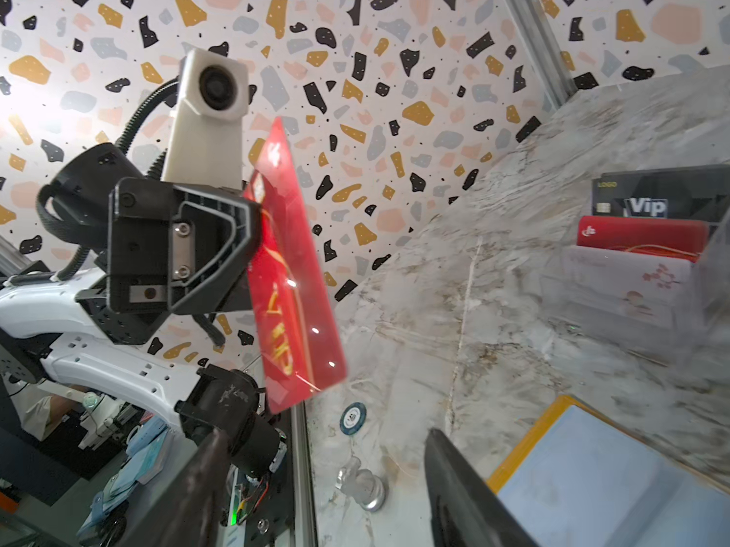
Query: Nudge the dark red card @ (x=298, y=334) a little rightward in the picture: are the black Vip card @ (x=682, y=192) and the dark red card @ (x=298, y=334) then closer together or further apart?
Result: closer together
Query: With equal real widths, which would appear narrower in the image: the dark red card @ (x=298, y=334) or the black Vip card @ (x=682, y=192)?
Result: the black Vip card
Query: If the camera image were flipped horizontally, on which side of the dark red card @ (x=298, y=334) would the black Vip card @ (x=682, y=192) appear, right or left?
Result: left
